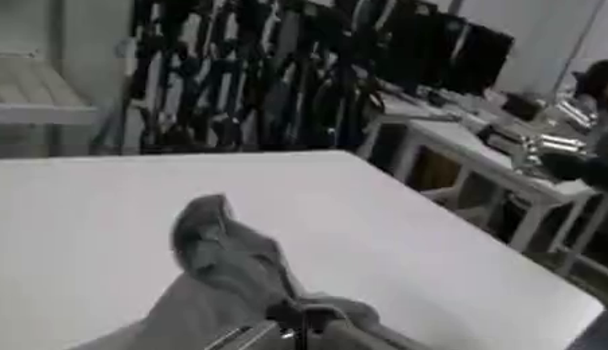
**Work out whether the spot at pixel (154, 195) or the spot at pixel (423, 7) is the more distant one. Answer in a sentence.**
The farther one is the spot at pixel (423, 7).

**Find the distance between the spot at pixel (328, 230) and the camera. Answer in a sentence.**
The depth is 67.5 centimetres.

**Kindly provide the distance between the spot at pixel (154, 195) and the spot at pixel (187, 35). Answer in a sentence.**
My estimate is 75.1 centimetres.

